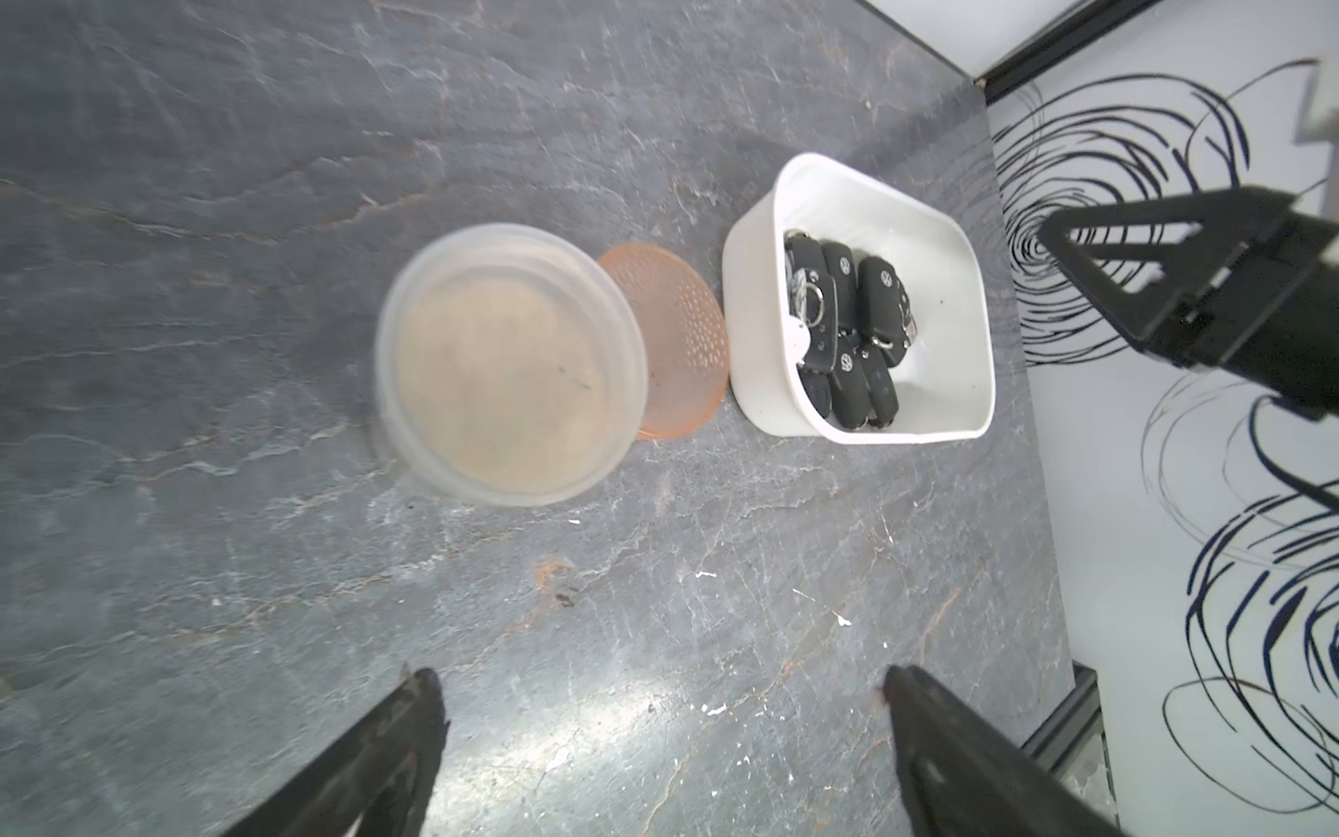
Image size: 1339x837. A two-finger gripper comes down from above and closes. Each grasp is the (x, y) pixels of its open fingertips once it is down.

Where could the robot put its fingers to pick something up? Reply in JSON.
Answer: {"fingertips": [[398, 250], [589, 506]]}

